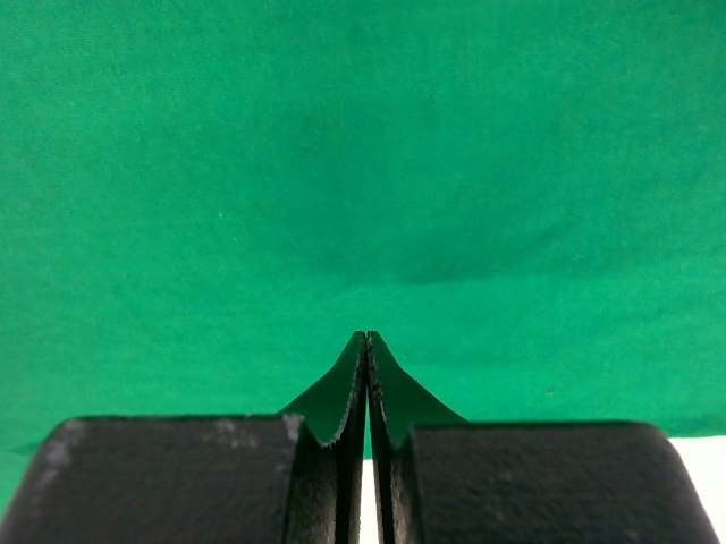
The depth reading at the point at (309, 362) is 20 centimetres.
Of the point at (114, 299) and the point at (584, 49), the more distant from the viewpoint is the point at (114, 299).
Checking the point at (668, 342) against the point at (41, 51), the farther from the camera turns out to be the point at (668, 342).
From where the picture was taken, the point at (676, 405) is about 19 centimetres away.
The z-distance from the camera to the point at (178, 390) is 21 centimetres.
